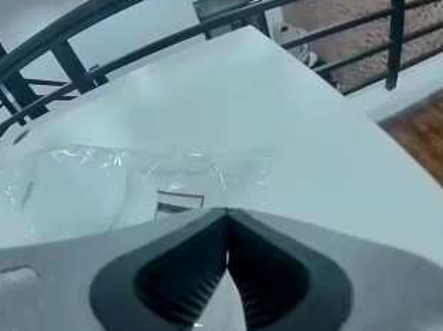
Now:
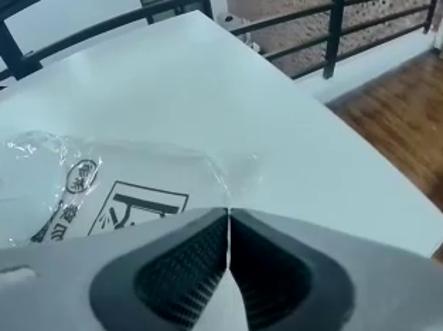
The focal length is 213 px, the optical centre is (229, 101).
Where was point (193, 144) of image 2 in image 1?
[244, 168]
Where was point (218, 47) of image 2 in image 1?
[268, 61]
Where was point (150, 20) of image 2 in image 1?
[208, 35]
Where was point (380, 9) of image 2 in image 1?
[442, 10]
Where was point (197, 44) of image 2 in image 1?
[248, 59]
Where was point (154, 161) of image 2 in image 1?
[204, 183]
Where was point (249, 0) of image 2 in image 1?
[305, 9]
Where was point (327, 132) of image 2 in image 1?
[391, 160]
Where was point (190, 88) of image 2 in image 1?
[243, 107]
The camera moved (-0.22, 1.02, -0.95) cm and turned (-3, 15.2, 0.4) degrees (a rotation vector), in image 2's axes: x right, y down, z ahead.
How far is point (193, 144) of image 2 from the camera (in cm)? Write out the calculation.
Same point in image 1: (244, 168)
Lens distortion: small
Without the rotation = (244, 168) rotated by (3, -15.2, -0.4) degrees = (188, 157)
Disparity in y = 157 - 144 = 13 px
Pixels from centre = 157 - 101 = 56 px
Depth = (focal length * move down - pixels from centre * move ahead) / disparity = (213 * 1.02 - 56 * (-0.95)) / 13 = (217.26 - (-53.2)) / 13 = 270.46 / 13 = 20.8 cm
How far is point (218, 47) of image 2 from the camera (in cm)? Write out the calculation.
Same point in image 1: (268, 61)
Lens distortion: small
Without the rotation = (268, 61) rotated by (3, -15.2, -0.4) degrees = (211, 50)
Disparity in x = 211 - 218 = -7 px, too small to triangulate
Depth by eye ≈ 34.6 cm
